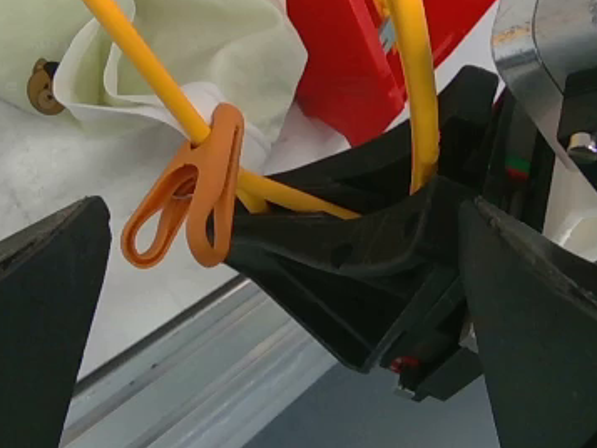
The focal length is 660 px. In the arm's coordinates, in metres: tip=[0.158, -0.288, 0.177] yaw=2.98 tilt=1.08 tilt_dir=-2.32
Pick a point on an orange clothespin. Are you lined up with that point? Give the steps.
Orange clothespin: pixel (194, 194)
Where the gripper would land if lowered vertically: (12, 160)
Gap right in the picture ~ 0.008 m
Gap up in the picture ~ -0.003 m
Picture right, in the arm's axes = (cos(yaw), sin(yaw)) = (cos(2.98), sin(2.98)) = (-0.987, 0.161)
Picture up, in the arm's axes = (-sin(yaw), cos(yaw)) = (-0.161, -0.987)
Move = gap right * picture right + gap up * picture up = 0.008 * (-0.987, 0.161) + (-0.003) * (-0.161, -0.987) = (-0.007, 0.004) m
Target = tip + move = (0.158, -0.288) + (-0.007, 0.004) = (0.151, -0.284) m
Distance to move = sqrt((-0.007)**2 + 0.004**2) = 0.008 m
Lined up (within 0.02 m)? 0.008 < 0.02, so yes
